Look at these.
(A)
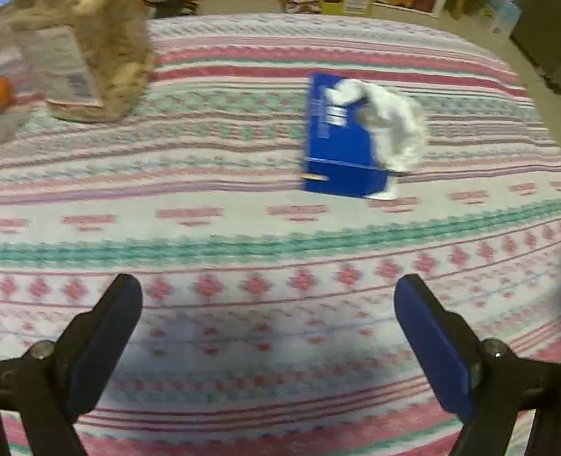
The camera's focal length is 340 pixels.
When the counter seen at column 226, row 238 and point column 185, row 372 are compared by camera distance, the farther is the counter seen at column 226, row 238.
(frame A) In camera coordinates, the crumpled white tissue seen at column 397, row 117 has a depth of 8.3 inches.
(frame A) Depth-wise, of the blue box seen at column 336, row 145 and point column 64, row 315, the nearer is point column 64, row 315.
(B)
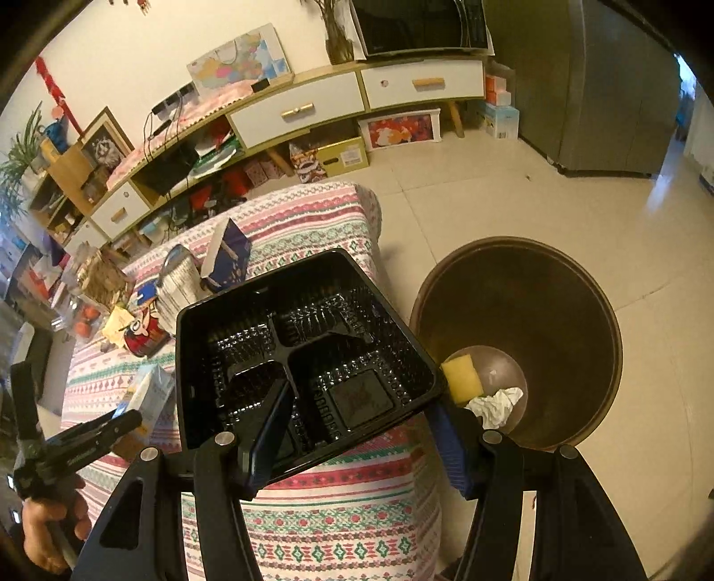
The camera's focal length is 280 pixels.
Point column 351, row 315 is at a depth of 6.4 inches.
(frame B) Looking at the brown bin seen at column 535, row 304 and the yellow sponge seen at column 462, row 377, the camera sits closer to the brown bin.
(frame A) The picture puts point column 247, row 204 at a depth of 8.5 inches.
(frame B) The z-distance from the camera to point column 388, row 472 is 7.4 inches.
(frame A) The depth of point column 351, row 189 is 8.8 inches.
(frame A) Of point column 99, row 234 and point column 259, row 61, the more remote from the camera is point column 259, row 61.
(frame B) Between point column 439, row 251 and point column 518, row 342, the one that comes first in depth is point column 518, row 342.
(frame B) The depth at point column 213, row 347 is 5.9 inches.
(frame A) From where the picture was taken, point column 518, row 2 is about 33.7 inches away.
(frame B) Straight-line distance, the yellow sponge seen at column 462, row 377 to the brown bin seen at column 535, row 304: 7.8 inches.
